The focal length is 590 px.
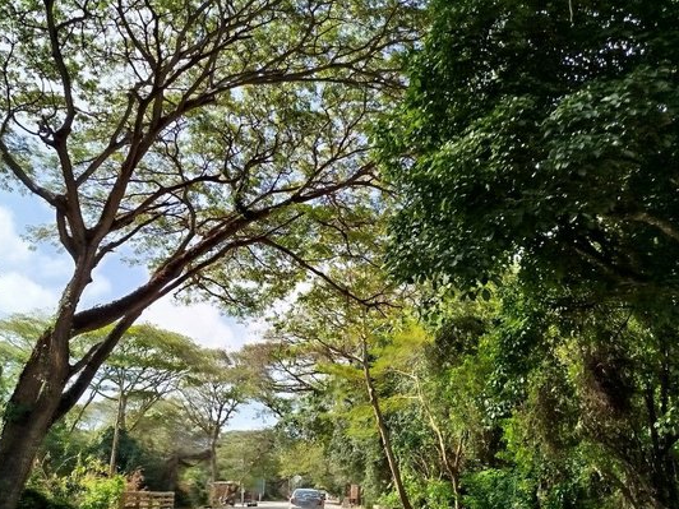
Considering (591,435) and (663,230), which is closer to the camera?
(663,230)

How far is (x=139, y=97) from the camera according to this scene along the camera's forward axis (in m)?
14.1

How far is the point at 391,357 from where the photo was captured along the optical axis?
19165mm

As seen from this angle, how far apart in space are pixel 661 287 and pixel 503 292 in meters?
2.79

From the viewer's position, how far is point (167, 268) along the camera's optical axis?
17.3m

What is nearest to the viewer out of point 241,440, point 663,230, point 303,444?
point 663,230

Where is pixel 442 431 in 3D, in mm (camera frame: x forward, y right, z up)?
(18853, 3170, -5535)

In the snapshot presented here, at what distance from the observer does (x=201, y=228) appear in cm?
1896

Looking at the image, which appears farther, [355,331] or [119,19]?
[355,331]

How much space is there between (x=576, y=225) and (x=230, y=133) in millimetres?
10963

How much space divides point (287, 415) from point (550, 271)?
110 ft

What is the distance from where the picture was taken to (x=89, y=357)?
17.3m

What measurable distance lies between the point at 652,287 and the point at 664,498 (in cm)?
429

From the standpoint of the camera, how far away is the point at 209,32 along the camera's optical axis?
12.8m

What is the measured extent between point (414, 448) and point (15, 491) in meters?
14.1

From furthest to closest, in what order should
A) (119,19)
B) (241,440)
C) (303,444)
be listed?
(241,440) > (303,444) > (119,19)

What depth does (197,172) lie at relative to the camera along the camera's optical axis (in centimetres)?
1754

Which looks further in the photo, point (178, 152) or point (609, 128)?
point (178, 152)

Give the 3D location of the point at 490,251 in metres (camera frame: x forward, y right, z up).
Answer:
(6.36, 1.57, 0.03)

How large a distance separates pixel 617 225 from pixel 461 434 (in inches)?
439

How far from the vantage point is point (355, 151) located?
1558 cm

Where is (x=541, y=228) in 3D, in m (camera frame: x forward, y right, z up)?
(6.43, 2.11, 0.27)

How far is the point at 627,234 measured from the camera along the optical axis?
7.50 metres
